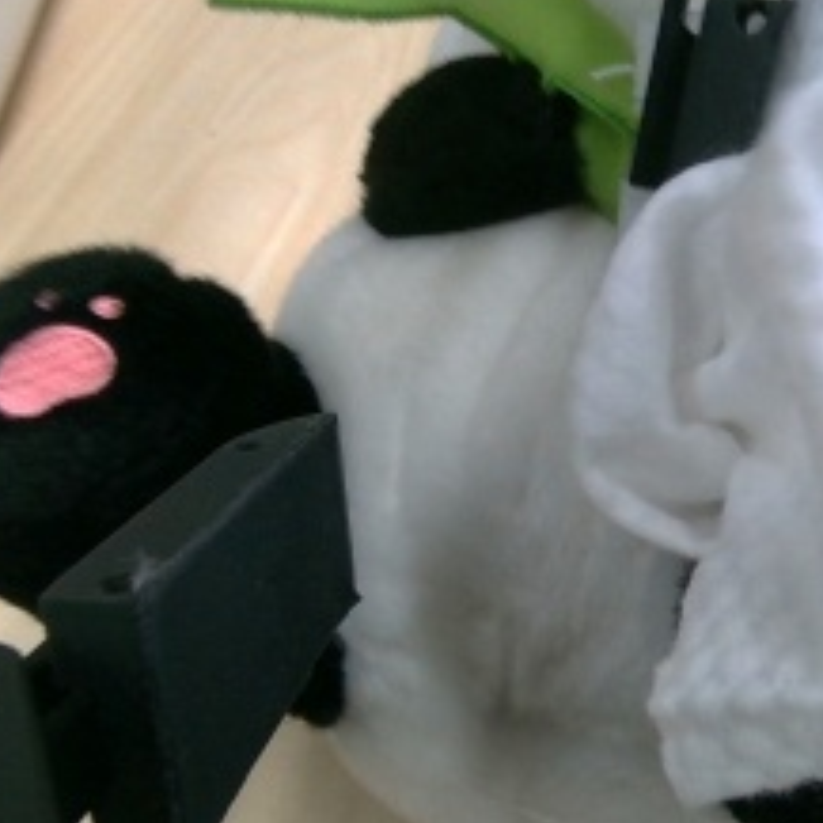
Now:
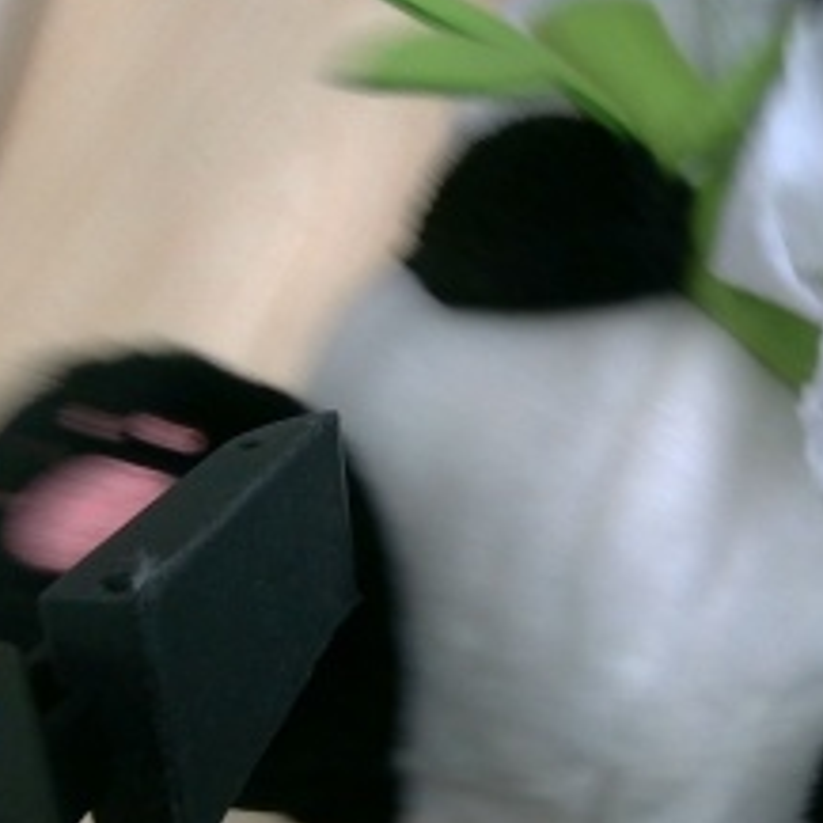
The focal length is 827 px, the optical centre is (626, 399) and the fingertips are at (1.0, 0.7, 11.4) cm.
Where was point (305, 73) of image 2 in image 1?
[310, 59]
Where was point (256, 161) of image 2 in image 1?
[260, 136]
